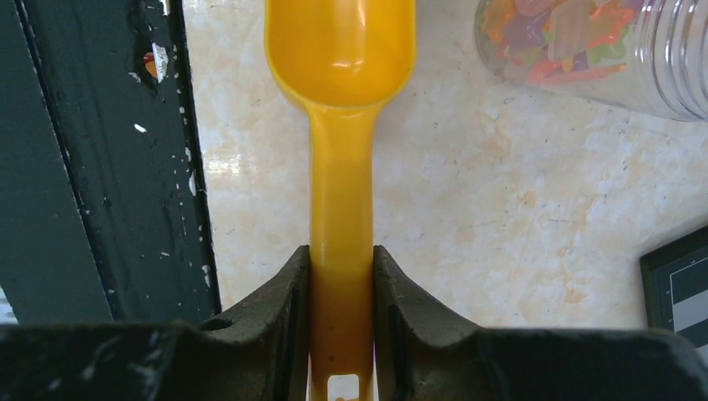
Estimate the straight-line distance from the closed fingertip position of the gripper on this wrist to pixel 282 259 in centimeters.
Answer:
10.0

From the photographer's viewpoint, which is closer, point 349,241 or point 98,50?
point 349,241

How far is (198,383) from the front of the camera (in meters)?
0.04

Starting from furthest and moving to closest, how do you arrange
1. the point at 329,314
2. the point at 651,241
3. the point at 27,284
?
the point at 651,241 > the point at 27,284 > the point at 329,314

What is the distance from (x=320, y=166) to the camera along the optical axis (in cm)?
12.2

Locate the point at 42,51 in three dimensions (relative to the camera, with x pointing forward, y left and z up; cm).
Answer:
(16.7, 14.5, 7.1)

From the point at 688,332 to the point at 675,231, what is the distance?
9.6cm

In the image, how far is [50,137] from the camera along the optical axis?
180mm

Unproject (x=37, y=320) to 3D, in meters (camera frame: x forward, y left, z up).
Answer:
(0.223, 0.198, -0.073)

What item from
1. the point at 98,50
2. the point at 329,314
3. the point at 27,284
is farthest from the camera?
the point at 27,284

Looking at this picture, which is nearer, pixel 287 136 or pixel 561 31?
pixel 561 31

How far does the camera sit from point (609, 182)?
0.25 meters

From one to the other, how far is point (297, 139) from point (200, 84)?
57 mm

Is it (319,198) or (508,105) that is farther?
(508,105)

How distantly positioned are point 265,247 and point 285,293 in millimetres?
144

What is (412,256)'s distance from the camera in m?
0.25

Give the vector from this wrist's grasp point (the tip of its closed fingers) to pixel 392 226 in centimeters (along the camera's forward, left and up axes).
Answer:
(9.1, -3.0, 0.5)

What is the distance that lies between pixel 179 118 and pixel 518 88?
19.2cm

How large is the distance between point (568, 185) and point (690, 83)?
0.16 metres

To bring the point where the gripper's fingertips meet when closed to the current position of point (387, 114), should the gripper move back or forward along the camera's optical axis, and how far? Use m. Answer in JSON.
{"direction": "forward", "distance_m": 0.058}

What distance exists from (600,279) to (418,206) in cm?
17.9

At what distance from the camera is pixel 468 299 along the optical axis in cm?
27.9

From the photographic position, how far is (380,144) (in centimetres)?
21.4

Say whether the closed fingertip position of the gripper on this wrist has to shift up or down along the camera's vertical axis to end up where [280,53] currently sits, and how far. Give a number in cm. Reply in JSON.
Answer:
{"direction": "up", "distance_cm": 7.4}

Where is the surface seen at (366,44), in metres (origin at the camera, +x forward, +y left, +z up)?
(0.141, -0.005, 0.062)

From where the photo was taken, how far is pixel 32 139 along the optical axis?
0.586 ft

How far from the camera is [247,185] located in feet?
0.70
